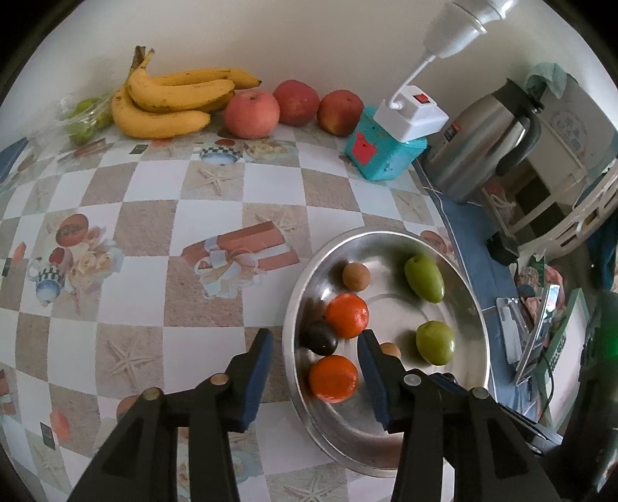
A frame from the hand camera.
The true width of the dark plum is 0.03 metres.
